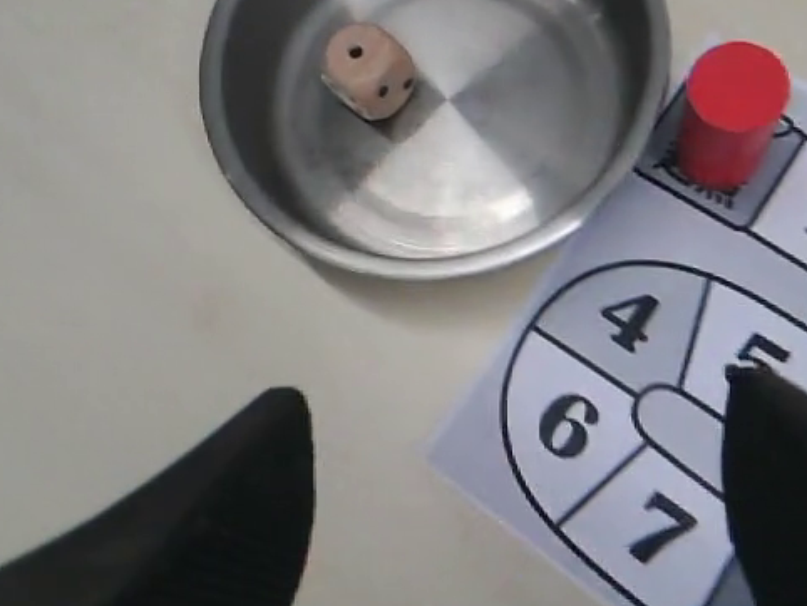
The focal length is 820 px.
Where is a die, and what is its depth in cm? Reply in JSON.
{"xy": [369, 71], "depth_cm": 32.6}
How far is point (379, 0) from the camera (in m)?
0.370
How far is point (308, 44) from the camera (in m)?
0.366
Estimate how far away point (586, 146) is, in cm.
33.5
